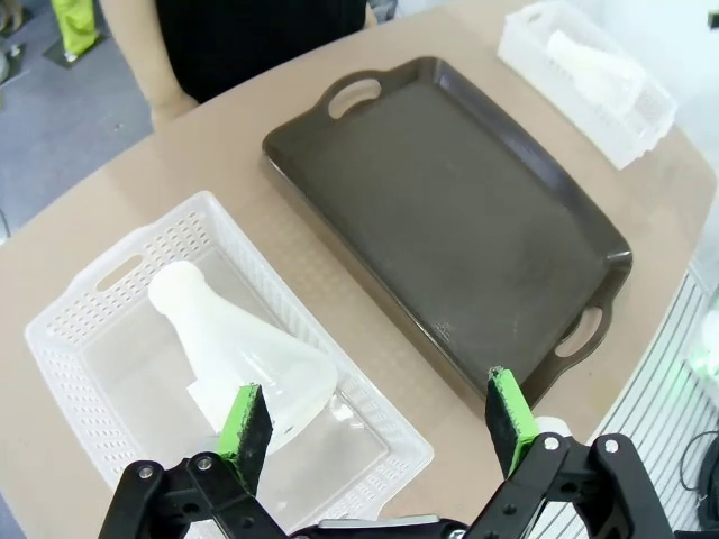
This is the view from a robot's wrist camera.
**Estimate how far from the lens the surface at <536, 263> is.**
43.6 cm

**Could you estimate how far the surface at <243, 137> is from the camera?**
44.3 cm

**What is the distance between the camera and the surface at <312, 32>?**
52.0 cm

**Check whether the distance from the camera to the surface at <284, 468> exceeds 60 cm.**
no

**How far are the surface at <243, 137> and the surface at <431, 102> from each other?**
24.5 cm

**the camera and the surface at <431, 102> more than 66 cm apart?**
no

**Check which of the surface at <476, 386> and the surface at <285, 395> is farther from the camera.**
the surface at <476, 386>

